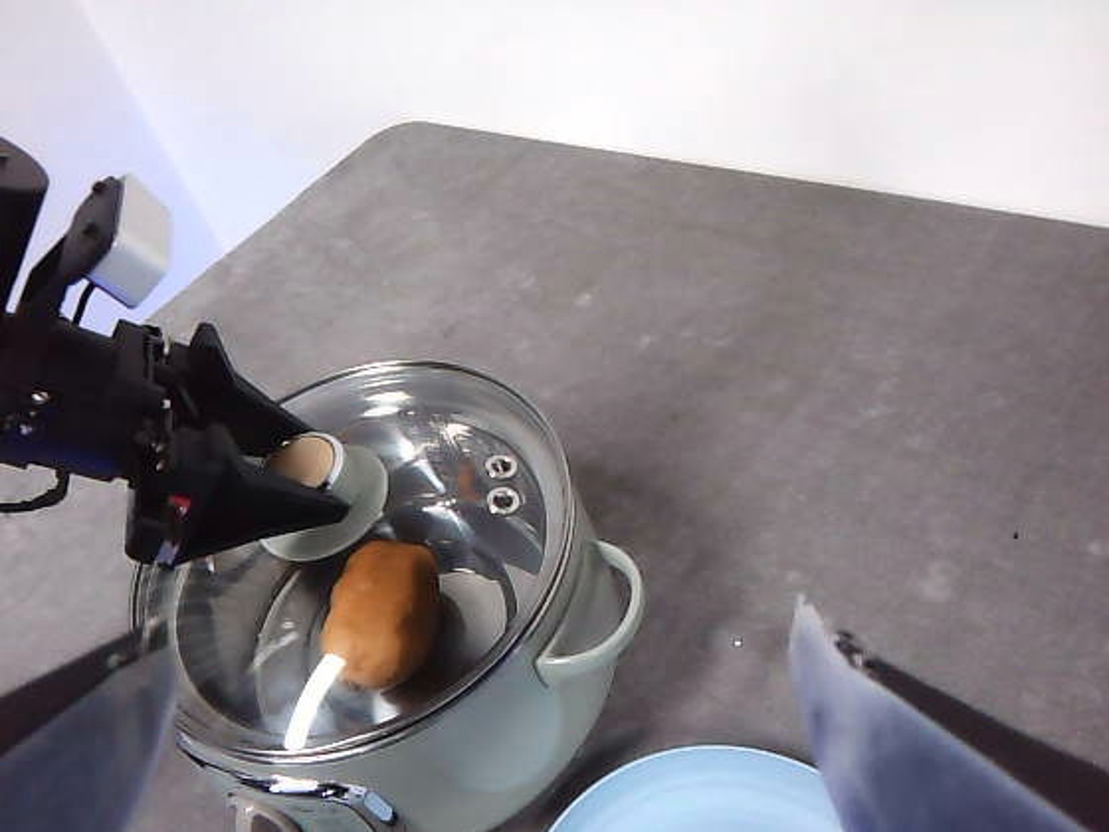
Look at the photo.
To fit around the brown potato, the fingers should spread 58 millimetres.
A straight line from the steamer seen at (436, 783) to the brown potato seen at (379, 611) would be 97 millimetres long.
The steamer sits 415 millimetres from the camera.
